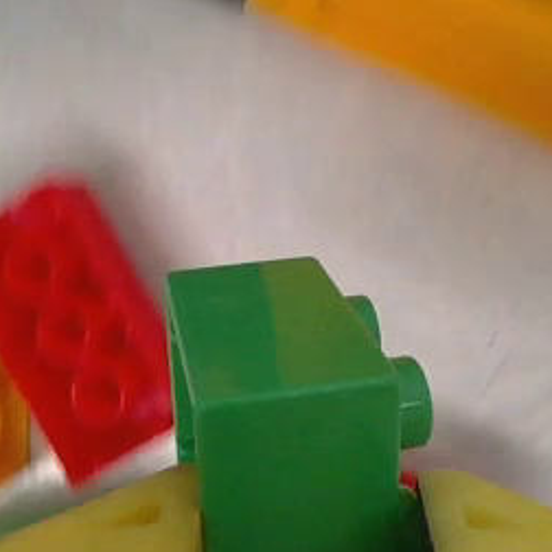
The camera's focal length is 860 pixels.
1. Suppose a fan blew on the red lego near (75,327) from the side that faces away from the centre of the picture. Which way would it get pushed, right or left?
right
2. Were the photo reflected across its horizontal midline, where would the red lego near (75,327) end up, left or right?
left
